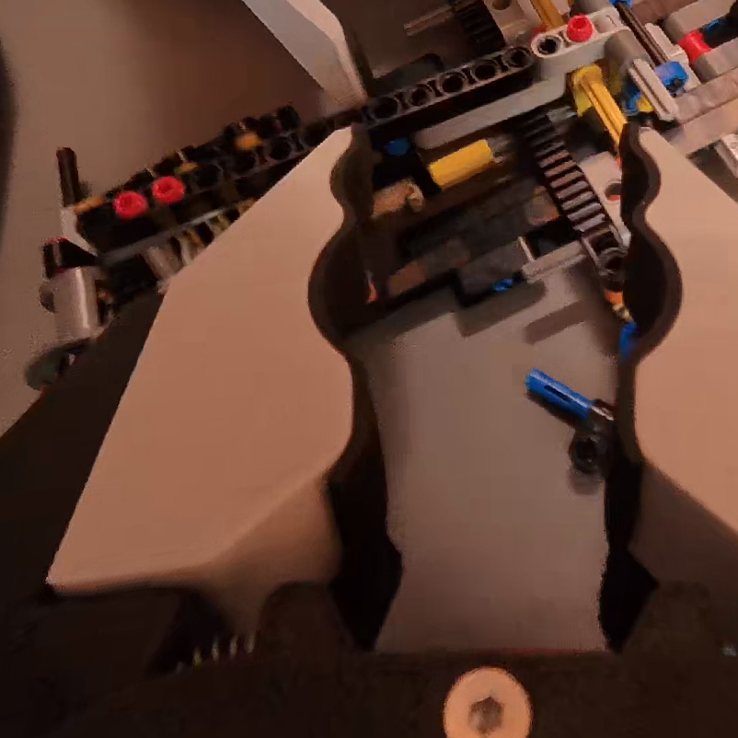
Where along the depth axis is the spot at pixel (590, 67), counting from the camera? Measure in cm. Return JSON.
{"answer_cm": 15.6}
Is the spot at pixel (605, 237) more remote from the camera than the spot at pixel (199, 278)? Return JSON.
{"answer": true}
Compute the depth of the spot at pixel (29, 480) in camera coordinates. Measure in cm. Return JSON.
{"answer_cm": 7.9}
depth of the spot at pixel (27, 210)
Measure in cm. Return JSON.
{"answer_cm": 23.7}
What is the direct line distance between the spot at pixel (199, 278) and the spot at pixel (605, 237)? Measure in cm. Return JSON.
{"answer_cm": 10.0}
